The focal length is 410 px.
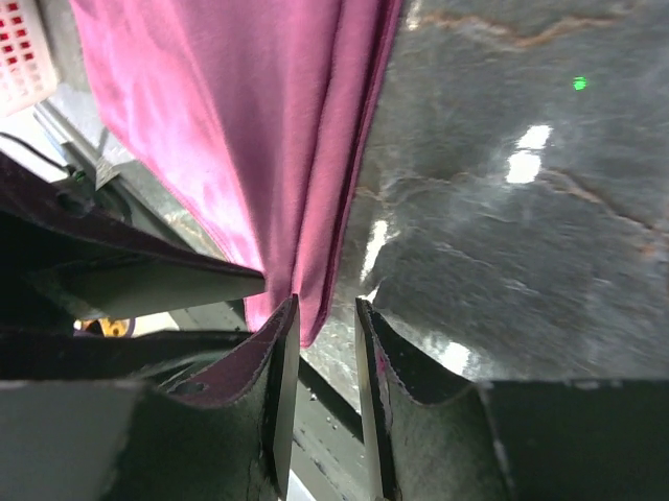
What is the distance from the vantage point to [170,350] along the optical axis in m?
0.127

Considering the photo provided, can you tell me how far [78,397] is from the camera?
0.110ft

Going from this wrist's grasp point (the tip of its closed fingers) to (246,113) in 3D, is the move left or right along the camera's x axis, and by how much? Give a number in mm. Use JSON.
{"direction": "left", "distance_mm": 31}

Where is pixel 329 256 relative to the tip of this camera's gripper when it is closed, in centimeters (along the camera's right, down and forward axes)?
(0.1, -1.9, 0.4)

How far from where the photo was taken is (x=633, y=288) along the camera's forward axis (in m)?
0.082

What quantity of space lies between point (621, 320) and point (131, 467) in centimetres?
9.5

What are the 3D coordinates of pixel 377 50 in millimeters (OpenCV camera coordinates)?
(12, -53, 106)

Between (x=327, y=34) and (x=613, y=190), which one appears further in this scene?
(x=327, y=34)

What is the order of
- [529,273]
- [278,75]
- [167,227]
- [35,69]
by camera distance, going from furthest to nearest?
[35,69]
[167,227]
[278,75]
[529,273]

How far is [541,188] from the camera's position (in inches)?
3.47

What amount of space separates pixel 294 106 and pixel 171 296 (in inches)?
3.42

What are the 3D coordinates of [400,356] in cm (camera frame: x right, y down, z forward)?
(1.5, 2.4, 9.2)

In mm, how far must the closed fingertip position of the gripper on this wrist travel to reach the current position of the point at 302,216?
35

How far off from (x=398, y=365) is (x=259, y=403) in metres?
0.031

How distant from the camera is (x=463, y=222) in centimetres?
10.7

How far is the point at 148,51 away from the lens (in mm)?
203

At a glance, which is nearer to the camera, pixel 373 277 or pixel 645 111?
pixel 645 111

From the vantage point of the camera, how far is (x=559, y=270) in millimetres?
92

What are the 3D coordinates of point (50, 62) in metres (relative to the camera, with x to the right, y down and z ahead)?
(-0.268, -0.181, 0.385)

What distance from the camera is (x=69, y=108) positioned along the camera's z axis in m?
0.419

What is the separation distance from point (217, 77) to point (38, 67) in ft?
1.108

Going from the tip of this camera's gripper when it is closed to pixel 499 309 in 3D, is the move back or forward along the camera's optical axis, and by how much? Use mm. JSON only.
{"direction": "back", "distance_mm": 40}

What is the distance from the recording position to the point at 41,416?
0.032 m

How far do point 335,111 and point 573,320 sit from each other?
0.084m

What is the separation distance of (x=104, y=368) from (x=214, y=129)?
115mm

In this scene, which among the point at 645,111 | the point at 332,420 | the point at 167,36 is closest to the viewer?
the point at 645,111

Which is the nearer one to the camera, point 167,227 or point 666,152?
point 666,152
